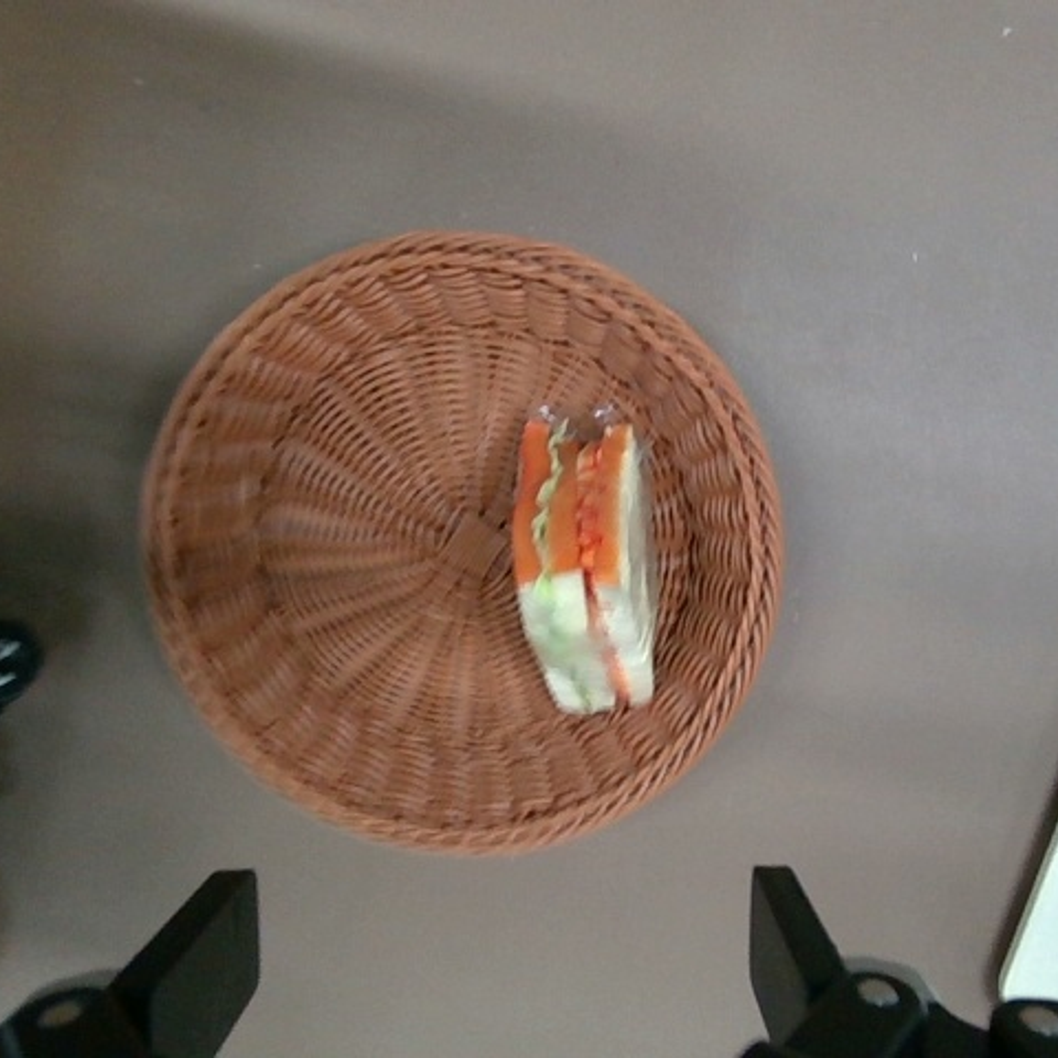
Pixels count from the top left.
1. Does a 65 cm opening suffice to grasp the round reddish-brown wicker basket at (333, 640) across its width?
A: Yes
B: No
A
2. Range to the sandwich at (583, 565)?
A: 67 cm
B: 33 cm
B
3. How far is the sandwich at (583, 565) located from the round reddish-brown wicker basket at (333, 640)?
A: 18 cm
B: 8 cm
A
4. Need depth of the round reddish-brown wicker basket at (333, 640) from the camera.
A: 195 cm
B: 92 cm
C: 412 cm
D: 44 cm
D
